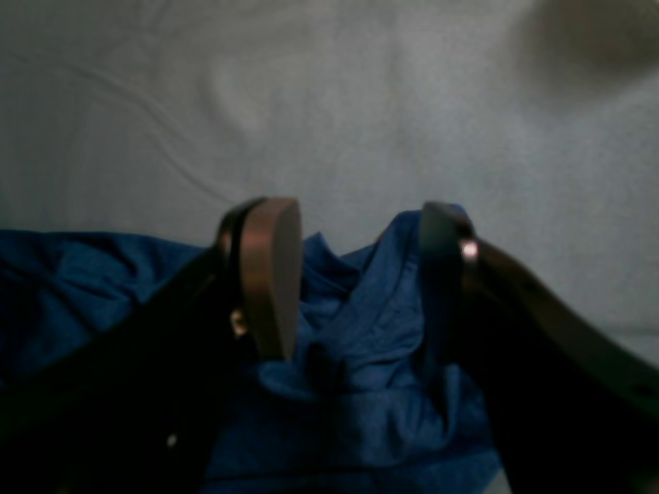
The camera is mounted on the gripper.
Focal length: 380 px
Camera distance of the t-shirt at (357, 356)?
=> 184 mm.
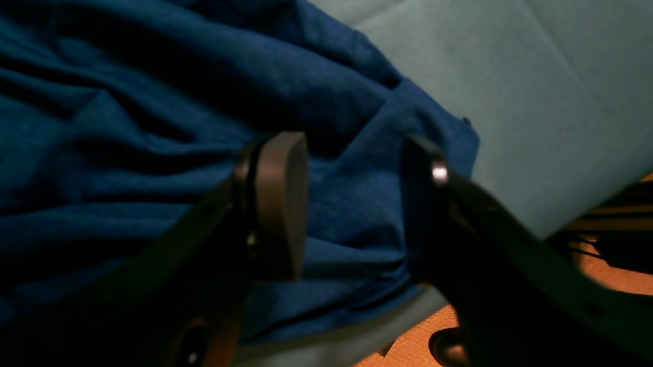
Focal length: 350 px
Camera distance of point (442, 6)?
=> 210 mm.
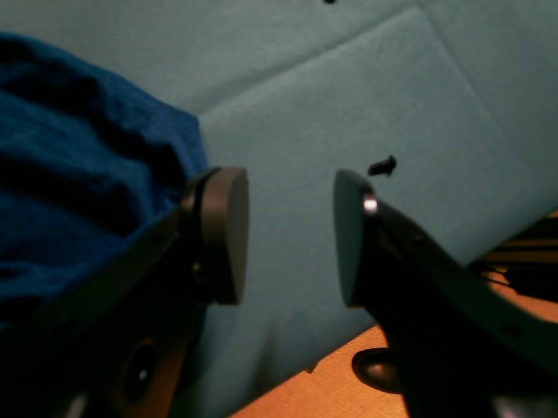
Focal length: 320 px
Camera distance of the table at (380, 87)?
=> 211 mm.
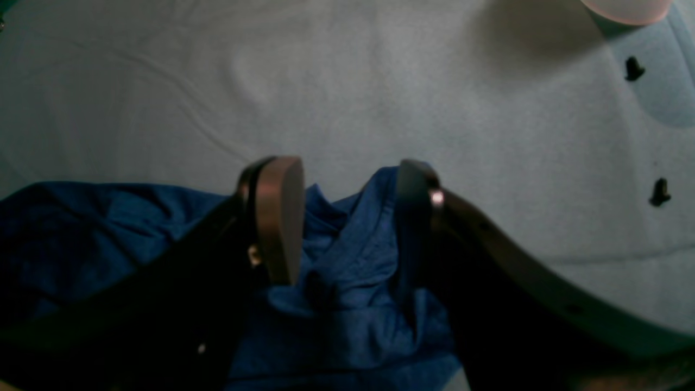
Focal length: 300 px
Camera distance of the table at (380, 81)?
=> 224 mm.
